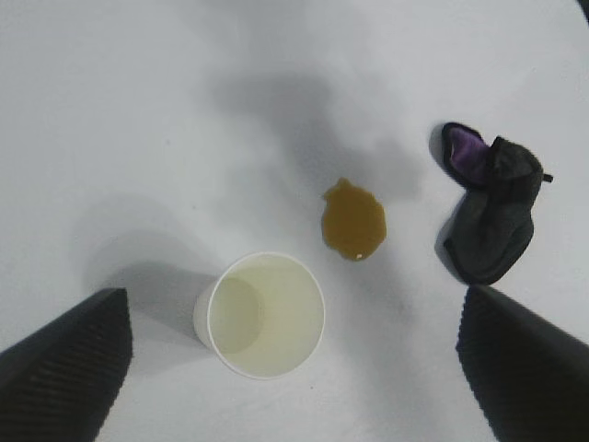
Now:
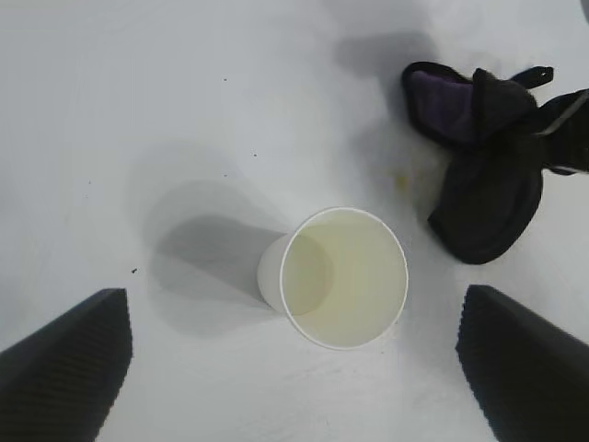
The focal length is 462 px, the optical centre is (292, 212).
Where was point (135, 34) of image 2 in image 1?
[82, 101]
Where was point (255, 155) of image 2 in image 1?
[191, 206]
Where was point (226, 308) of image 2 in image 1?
[163, 348]
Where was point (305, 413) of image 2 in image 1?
out of view
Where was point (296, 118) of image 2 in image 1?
[230, 173]
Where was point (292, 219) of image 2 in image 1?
[226, 264]
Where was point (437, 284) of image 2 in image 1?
[362, 320]
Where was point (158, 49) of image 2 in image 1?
[103, 114]
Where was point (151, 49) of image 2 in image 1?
[96, 114]
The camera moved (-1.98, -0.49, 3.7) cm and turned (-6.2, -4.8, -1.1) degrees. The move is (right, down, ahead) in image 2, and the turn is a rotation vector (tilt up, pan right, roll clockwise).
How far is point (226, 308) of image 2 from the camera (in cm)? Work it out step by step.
Same point in image 1: (163, 348)
Lens distortion: small
Without the rotation = (163, 348) rotated by (6.2, 4.8, 1.1) degrees = (205, 291)
Shift in x = 205 - 226 = -21 px
Pixels from centre = 205 - 292 = -87 px
Depth = (focal length · move right - pixels from centre · move ahead) / shift = (462 · (-1.98) - (-87) · 3.7) / (-21) = (-914.76 - (-321.9)) / (-21) = -592.86 / (-21) = 28.2 cm
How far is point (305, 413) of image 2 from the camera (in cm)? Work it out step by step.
Same point in image 1: out of view, so can't triangulate
Depth ≈ 29.9 cm
